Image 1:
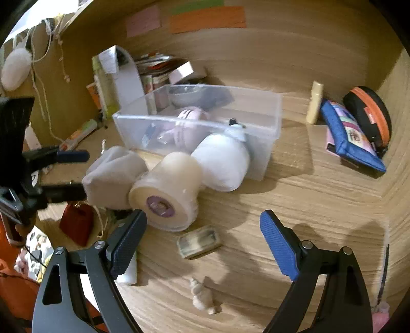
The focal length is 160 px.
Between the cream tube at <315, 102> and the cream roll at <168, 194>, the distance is 13.5 inches.
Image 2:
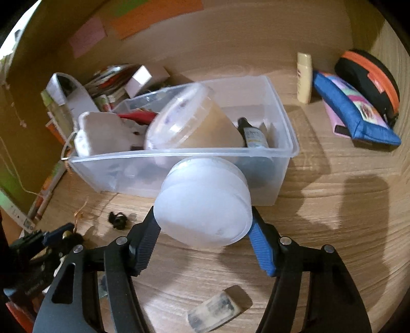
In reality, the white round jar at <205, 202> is 2.3 inches wide.
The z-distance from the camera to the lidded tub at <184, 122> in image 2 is 4.1 inches.
